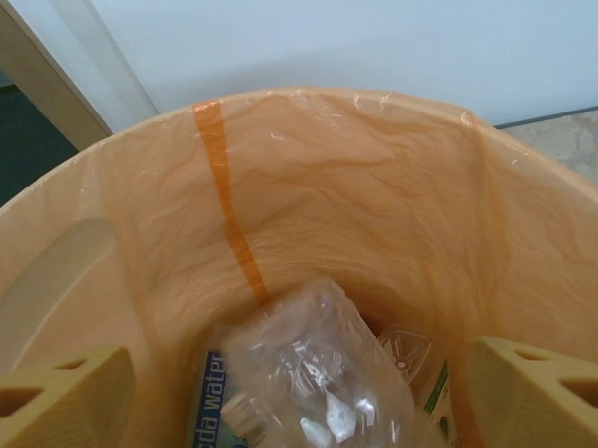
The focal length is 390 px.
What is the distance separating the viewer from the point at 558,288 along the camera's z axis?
14.4cm

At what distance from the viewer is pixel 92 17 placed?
331 millimetres

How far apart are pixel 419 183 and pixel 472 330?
0.105 metres

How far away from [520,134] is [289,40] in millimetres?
324

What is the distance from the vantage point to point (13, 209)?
0.151 metres

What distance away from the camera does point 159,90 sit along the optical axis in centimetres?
40.7

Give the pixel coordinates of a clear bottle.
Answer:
(312, 363)

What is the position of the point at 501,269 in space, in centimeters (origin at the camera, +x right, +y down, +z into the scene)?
(9.0, 2.0, 17.1)

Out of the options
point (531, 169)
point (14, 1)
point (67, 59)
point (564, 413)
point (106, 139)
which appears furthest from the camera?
point (67, 59)

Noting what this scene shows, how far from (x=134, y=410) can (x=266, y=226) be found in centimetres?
15.3

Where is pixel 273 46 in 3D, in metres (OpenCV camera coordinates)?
(-0.025, -0.176, 0.378)

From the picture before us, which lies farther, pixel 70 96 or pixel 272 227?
pixel 70 96

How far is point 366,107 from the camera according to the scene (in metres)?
0.154

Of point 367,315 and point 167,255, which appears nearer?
point 167,255

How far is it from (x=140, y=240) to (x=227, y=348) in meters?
0.116

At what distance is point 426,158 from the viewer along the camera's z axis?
160 mm

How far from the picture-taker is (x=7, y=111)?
6.067 feet

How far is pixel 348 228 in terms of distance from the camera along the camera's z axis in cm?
23.2
